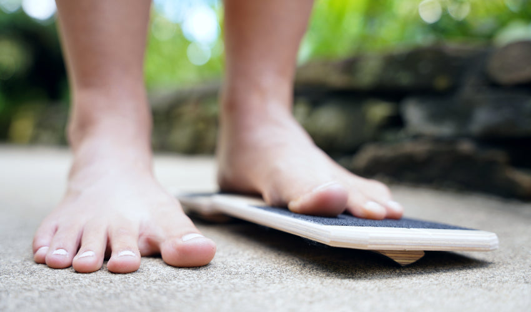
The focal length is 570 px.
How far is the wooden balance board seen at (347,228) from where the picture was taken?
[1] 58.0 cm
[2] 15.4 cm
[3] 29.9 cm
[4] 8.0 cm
3
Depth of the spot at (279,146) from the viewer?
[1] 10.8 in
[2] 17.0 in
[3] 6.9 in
2
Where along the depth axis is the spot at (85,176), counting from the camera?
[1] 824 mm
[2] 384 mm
2
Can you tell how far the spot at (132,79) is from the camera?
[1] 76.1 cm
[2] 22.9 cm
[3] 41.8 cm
3
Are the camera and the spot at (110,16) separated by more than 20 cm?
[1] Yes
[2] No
1
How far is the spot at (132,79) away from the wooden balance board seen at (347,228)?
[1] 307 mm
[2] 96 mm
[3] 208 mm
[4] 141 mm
3
